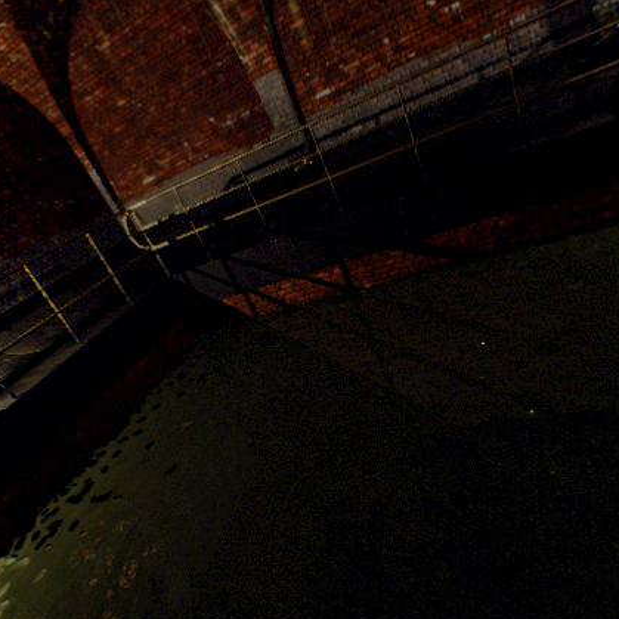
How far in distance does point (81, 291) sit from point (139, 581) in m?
5.38

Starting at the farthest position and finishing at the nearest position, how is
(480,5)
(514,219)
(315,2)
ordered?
(315,2)
(480,5)
(514,219)

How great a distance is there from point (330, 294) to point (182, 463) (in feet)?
12.5

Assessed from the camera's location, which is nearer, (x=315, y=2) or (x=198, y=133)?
(x=315, y=2)

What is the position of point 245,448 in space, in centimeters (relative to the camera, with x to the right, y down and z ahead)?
(-131, 289, 944)

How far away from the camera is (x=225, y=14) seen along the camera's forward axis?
8193 millimetres

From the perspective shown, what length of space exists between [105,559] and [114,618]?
0.80m

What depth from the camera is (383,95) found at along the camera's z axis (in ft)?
27.6

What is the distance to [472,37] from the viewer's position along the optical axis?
25.2ft

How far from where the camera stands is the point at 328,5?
8038 mm

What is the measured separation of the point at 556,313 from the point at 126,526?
22.9 feet

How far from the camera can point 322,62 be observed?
27.7ft

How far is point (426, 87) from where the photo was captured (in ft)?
26.8

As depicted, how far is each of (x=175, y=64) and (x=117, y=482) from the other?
24.5 feet

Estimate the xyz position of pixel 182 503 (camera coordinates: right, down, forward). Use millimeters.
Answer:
(-2129, 3263, 7583)

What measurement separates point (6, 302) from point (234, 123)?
5253 mm

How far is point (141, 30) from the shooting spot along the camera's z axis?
9062 mm

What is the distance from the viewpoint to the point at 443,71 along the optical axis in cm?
799

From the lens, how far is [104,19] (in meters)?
9.17

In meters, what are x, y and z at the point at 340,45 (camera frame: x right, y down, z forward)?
(0.50, -4.28, 8.24)

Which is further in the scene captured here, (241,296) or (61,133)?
(61,133)

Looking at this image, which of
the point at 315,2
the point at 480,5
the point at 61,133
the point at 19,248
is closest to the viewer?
the point at 480,5

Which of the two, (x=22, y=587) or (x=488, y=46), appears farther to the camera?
(x=488, y=46)
